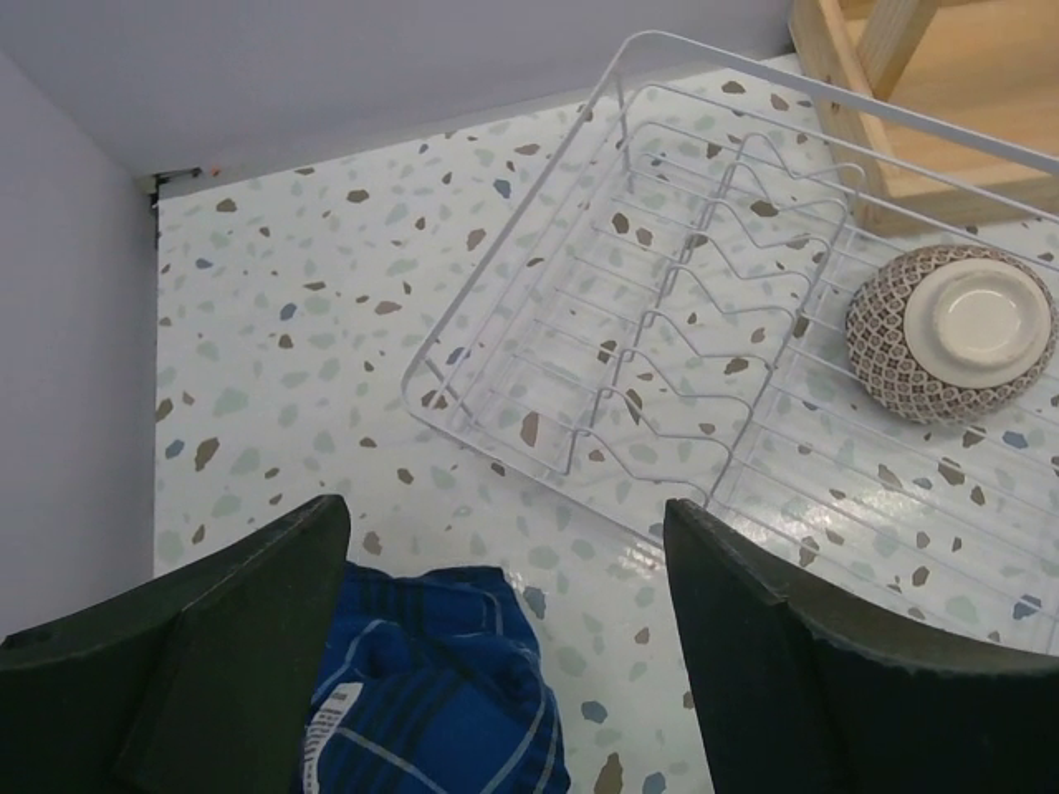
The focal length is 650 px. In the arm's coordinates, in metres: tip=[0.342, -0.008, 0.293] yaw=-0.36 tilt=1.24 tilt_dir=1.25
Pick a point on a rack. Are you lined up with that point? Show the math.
Rack: pixel (641, 346)
Spot straight below the gripper: (569, 610)
Gap right in the image ≈ 0.055 m
Gap up in the image ≈ 0.183 m
Image right, in the arm's axes = (cos(yaw), sin(yaw)) = (cos(-0.36), sin(-0.36)) = (0.936, -0.352)
Image up, in the arm's axes = (-sin(yaw), cos(yaw)) = (0.352, 0.936)
Move = gap right × image right + gap up × image up = 0.055 × (0.936, -0.352) + 0.183 × (0.352, 0.936) = (0.116, 0.152) m
Target = tip + move = (0.342, -0.008) + (0.116, 0.152) = (0.458, 0.144) m
Length of the move = √(0.116² + 0.152²) = 0.191 m
Lined up (within 0.02 m)? 0.191 ≥ 0.02, so no
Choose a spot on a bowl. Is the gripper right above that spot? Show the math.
Bowl: pixel (950, 330)
Spot straight below the gripper: (569, 610)
Gap right in the image ≈ 0.222 m
Gap up in the image ≈ 0.141 m
Image right, in the arm's axes = (cos(yaw), sin(yaw)) = (cos(-0.36), sin(-0.36)) = (0.936, -0.352)
Image up, in the arm's axes = (-sin(yaw), cos(yaw)) = (0.352, 0.936)
Move = gap right × image right + gap up × image up = 0.222 × (0.936, -0.352) + 0.141 × (0.352, 0.936) = (0.257, 0.054) m
Target = tip + move = (0.342, -0.008) + (0.257, 0.054) = (0.599, 0.046) m
Length of the move = √(0.257² + 0.054²) = 0.263 m
Lined up (within 0.02 m)? 0.263 ≥ 0.02, so no
